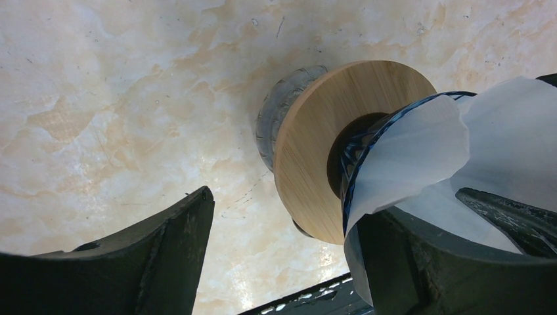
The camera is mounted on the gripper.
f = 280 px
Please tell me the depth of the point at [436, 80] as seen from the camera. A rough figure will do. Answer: roughly 0.30 m
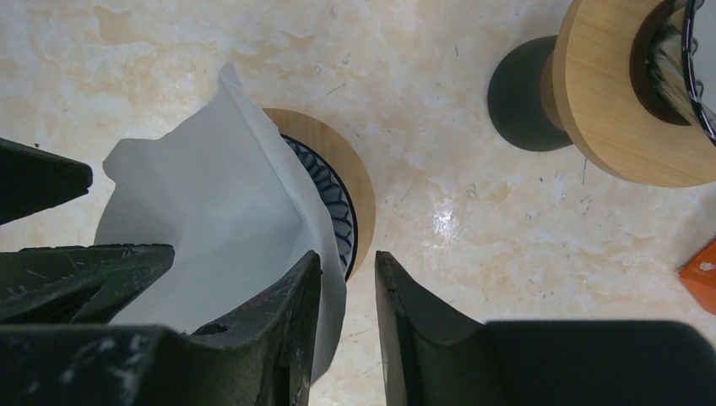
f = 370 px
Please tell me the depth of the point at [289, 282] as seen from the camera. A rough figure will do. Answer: roughly 0.10 m
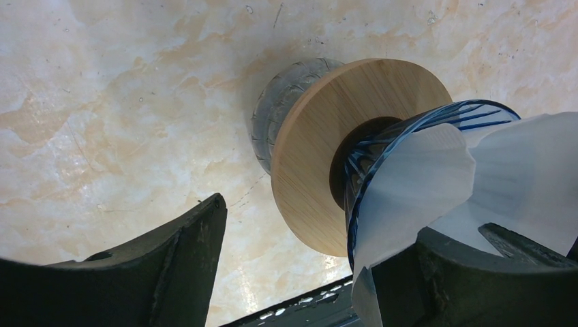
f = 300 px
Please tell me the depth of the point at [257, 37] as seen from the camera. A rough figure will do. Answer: roughly 0.22 m
